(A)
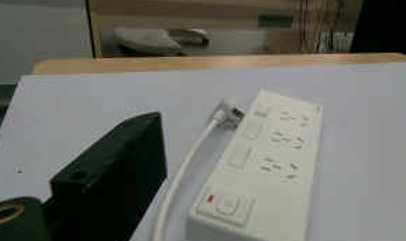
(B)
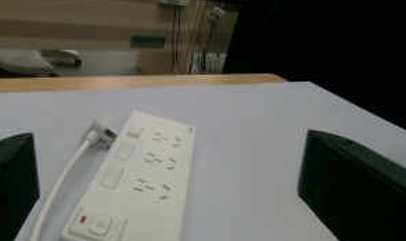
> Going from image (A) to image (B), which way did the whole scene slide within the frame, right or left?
left
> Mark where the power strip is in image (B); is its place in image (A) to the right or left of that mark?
right
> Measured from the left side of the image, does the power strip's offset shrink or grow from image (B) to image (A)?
grow
